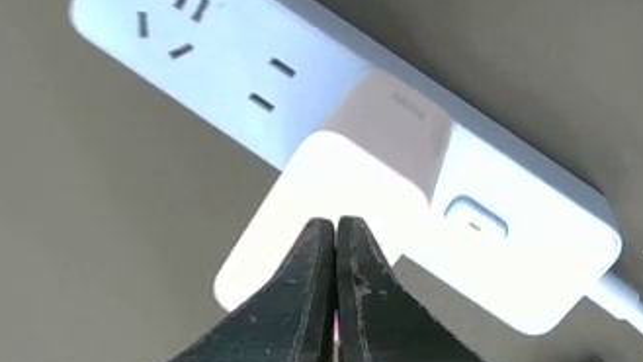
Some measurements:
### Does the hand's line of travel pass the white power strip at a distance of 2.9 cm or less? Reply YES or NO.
NO.

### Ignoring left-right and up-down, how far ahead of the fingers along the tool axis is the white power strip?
About 8.8 cm.

